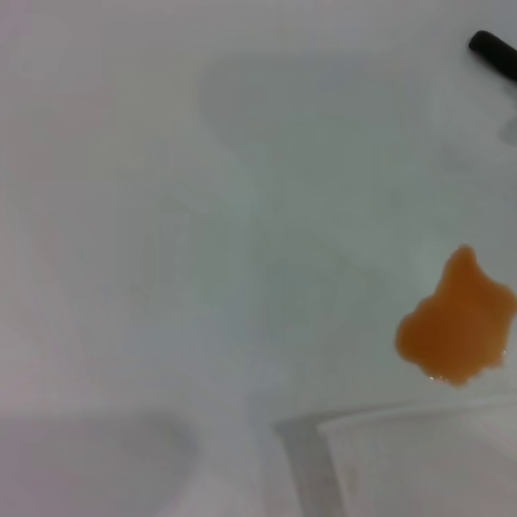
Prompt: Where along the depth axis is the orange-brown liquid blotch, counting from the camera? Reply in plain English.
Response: Estimated at 28.1 cm.

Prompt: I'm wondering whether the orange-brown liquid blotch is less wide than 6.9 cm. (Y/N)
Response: Y.

